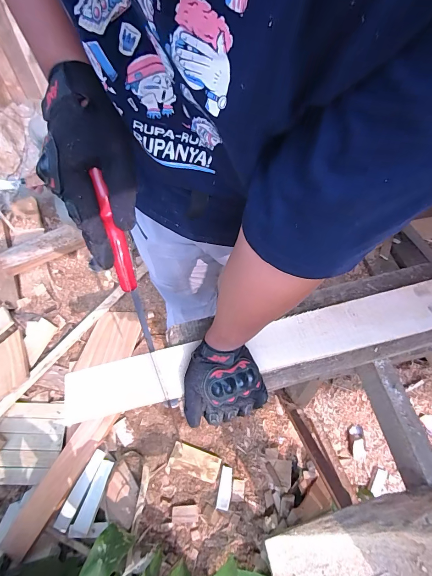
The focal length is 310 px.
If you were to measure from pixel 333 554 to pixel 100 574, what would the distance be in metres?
0.500

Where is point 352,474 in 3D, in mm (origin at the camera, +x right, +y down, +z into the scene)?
(506, 693, 1152)

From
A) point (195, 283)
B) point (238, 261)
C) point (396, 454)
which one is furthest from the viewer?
point (195, 283)

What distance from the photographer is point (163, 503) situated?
1.015 m

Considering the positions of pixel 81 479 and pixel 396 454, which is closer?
pixel 396 454

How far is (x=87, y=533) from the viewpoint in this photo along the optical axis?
959mm

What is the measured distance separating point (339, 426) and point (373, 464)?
0.676 feet

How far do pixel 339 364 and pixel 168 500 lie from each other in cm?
82.9

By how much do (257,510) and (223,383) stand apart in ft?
2.636

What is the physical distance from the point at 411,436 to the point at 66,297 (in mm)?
1330

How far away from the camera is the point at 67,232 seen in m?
1.449

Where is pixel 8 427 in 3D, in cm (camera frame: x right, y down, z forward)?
(-75.9, 50.9, 113.6)

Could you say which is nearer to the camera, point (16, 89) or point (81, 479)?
point (81, 479)

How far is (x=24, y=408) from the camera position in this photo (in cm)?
116.2

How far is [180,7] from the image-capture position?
0.168m

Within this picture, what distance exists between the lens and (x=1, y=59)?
160.6cm

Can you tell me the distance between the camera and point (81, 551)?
3.142 feet

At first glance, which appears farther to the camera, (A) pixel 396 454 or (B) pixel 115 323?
(B) pixel 115 323

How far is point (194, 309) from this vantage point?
35.74 inches

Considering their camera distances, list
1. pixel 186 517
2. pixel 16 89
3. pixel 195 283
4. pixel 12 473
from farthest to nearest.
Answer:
pixel 16 89, pixel 12 473, pixel 186 517, pixel 195 283

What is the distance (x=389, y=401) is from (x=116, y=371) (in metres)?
0.474

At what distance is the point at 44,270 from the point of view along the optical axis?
1430 millimetres

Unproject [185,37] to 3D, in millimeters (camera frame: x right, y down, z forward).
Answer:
(-18, -144, 179)
